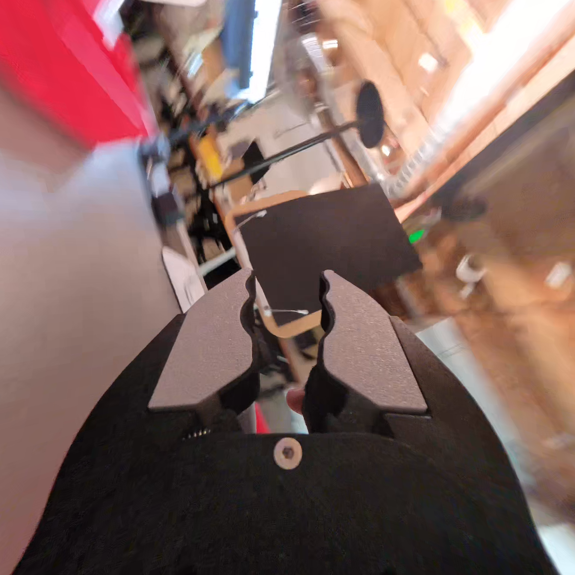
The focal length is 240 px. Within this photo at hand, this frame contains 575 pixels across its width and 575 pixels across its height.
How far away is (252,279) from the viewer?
0.398ft

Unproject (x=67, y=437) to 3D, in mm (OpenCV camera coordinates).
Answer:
(-184, 125, 201)

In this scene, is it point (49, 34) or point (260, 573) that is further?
point (49, 34)

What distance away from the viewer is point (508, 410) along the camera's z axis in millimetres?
3715

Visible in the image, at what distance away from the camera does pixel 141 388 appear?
6.6cm

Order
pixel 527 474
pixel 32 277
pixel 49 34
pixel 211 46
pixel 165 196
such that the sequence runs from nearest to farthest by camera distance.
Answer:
pixel 32 277, pixel 49 34, pixel 165 196, pixel 211 46, pixel 527 474

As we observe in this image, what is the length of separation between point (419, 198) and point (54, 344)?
3.31 m

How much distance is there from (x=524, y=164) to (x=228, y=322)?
11.085ft

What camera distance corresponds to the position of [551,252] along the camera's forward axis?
238.4 cm

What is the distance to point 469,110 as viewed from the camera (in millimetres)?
1790

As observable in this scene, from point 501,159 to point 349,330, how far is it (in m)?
2.79

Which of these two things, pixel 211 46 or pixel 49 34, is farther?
pixel 211 46

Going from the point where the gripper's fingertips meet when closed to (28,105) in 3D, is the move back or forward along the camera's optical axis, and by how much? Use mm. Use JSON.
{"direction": "forward", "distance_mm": 164}

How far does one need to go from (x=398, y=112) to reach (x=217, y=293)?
13.462 ft

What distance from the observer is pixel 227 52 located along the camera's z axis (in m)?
0.85

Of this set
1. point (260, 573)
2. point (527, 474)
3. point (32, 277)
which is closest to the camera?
point (260, 573)

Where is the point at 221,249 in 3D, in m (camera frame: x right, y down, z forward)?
(-0.986, -0.572, 3.587)

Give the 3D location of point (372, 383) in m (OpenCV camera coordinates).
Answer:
(0.024, 0.027, 0.069)

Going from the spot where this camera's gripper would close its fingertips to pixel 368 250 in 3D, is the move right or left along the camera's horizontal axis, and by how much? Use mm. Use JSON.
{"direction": "right", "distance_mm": 209}

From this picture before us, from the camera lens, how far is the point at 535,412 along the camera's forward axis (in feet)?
11.52

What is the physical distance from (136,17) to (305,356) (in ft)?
14.95

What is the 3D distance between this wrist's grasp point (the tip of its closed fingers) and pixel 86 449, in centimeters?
11.0

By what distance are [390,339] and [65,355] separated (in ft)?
0.95

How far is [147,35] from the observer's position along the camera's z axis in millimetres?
2781

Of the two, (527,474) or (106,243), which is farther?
(527,474)

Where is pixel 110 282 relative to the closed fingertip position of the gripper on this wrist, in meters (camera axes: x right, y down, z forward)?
(-0.241, 0.002, 0.184)

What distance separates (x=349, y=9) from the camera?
3411 millimetres
